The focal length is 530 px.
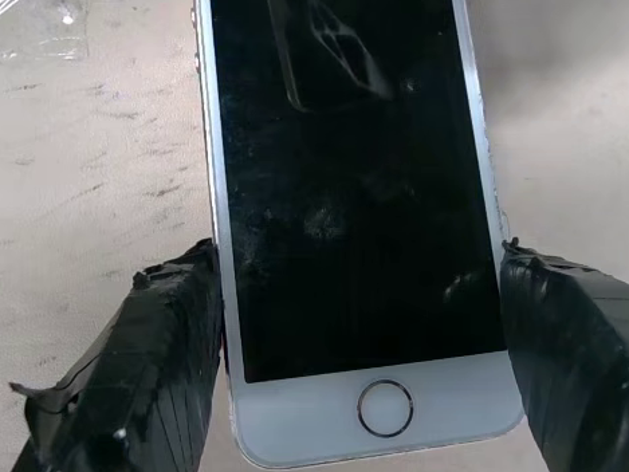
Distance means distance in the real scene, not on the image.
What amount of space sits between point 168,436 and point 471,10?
0.114m

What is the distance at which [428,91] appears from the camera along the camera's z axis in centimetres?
10.8

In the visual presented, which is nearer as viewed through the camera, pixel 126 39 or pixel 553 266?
pixel 553 266

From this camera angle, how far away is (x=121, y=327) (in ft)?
0.226

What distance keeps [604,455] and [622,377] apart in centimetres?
1.1

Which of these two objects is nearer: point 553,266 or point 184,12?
point 553,266

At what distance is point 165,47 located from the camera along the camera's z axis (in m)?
0.119

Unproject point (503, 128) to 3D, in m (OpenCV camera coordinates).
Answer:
(0.044, -0.025, 0.123)

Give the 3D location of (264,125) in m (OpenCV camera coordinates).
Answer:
(-0.010, -0.022, 0.105)

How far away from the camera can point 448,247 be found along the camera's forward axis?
4.07 inches

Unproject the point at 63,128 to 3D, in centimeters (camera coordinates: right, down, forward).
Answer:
(-5.5, -2.4, 11.4)

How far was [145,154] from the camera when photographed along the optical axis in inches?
4.52

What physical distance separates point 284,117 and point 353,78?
16 millimetres

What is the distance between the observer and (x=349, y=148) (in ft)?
0.344

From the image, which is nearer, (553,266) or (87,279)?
(553,266)

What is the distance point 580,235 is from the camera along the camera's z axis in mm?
121

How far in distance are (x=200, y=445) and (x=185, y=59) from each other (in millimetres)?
82

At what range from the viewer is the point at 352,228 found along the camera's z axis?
0.337ft

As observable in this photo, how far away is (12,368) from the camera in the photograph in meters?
0.108

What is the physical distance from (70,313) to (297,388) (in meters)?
0.051

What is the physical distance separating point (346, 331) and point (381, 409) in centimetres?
1.6
